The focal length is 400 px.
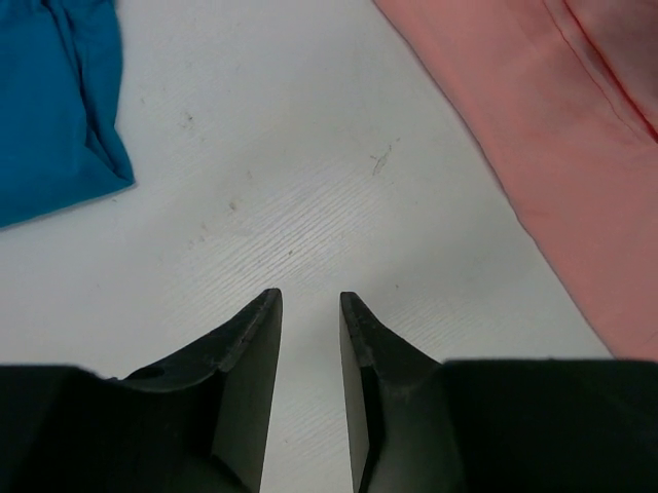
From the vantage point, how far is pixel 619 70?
33.0 cm

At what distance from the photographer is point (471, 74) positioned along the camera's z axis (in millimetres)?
337

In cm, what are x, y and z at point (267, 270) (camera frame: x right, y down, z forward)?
(-4.8, 1.5, 33.8)

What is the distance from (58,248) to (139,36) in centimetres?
19.8

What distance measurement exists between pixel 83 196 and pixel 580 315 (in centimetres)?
42.1

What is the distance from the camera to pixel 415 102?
34.1 centimetres

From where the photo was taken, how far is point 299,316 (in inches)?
13.22

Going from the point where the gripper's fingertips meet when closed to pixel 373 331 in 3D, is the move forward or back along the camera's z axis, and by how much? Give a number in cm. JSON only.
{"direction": "back", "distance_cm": 5.0}

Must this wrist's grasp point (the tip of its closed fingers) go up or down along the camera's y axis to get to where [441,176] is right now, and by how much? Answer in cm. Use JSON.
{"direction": "up", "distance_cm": 8.2}

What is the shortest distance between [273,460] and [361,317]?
275 millimetres

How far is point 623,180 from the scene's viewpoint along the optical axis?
32.9 cm

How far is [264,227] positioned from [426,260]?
0.453 ft

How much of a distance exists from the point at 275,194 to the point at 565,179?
9.56 inches

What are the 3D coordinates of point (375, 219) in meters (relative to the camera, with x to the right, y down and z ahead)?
(0.043, -0.028, 0.338)

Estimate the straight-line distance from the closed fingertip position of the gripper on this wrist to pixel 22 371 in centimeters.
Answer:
11.7

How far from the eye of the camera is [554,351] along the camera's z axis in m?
0.33

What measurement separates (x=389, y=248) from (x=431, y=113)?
0.395 feet

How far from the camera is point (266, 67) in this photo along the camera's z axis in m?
0.35

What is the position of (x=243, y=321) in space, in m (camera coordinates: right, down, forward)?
(-0.022, 0.019, 0.108)

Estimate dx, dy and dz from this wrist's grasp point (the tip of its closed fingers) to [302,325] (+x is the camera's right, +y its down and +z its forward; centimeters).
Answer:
(-1.3, 4.3, 18.6)

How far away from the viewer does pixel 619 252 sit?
0.33m

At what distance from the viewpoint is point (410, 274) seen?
0.34 meters

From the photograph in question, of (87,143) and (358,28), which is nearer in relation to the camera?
(87,143)
